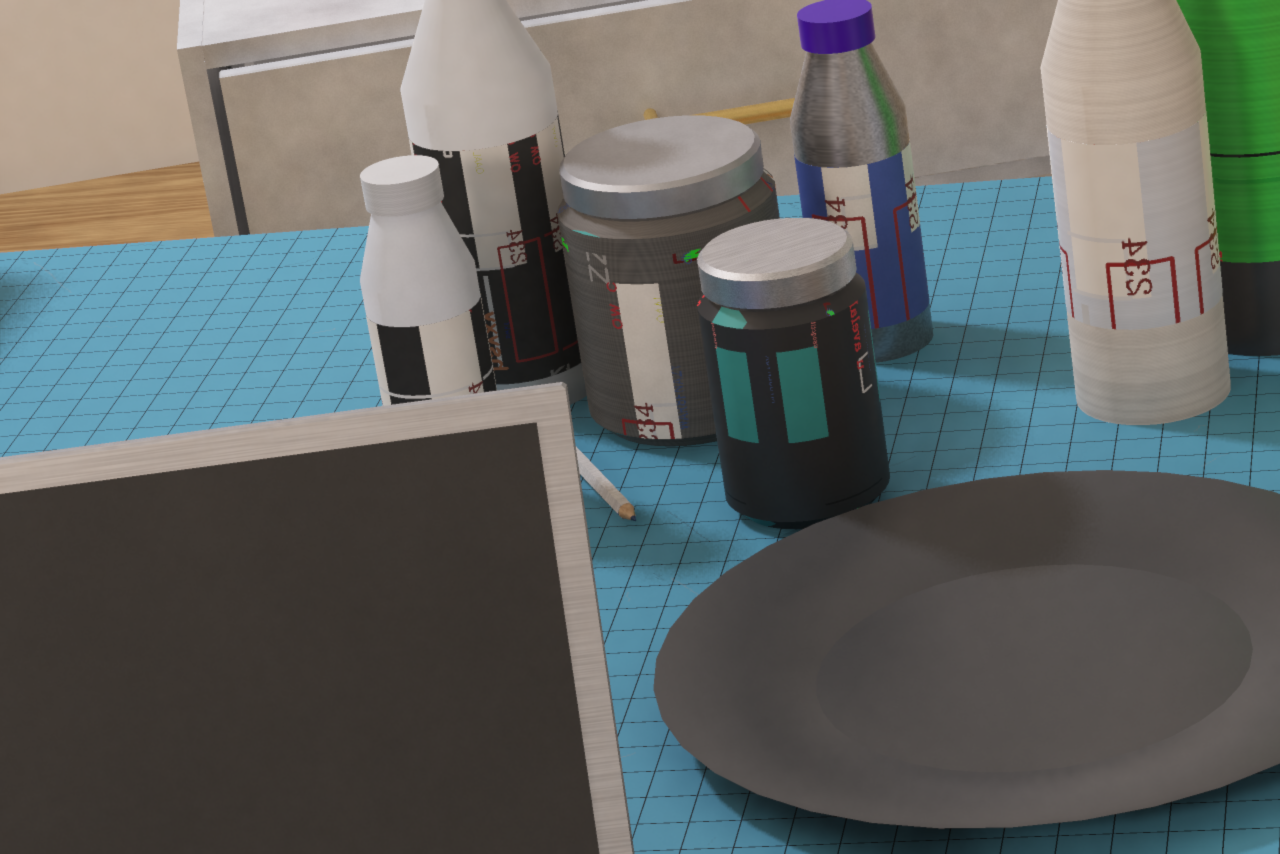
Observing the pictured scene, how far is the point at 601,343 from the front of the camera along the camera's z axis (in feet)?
5.050

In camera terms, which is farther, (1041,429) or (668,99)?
(668,99)

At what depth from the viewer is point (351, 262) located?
1.789 meters

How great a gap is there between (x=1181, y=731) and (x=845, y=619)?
0.495ft

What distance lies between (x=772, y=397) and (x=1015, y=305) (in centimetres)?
22.6

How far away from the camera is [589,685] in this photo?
1.073 meters

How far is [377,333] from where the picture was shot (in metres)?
1.495

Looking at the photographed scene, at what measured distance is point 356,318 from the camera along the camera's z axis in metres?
1.725

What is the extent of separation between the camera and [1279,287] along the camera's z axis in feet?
5.034

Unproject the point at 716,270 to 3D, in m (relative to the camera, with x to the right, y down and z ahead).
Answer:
(0.028, -0.057, 1.431)

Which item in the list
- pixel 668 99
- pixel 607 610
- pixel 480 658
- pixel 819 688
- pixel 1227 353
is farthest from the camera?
pixel 668 99

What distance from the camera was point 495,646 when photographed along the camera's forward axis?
1.072m

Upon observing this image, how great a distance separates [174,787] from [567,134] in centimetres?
132.6

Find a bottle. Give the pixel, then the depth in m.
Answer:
(862, 168), 1.563 m

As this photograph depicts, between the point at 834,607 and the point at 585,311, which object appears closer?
the point at 834,607

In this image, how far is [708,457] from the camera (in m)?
1.535

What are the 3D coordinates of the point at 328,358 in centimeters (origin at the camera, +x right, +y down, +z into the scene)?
(-13.4, -2.9, 168.6)

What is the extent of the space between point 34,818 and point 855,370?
0.454m
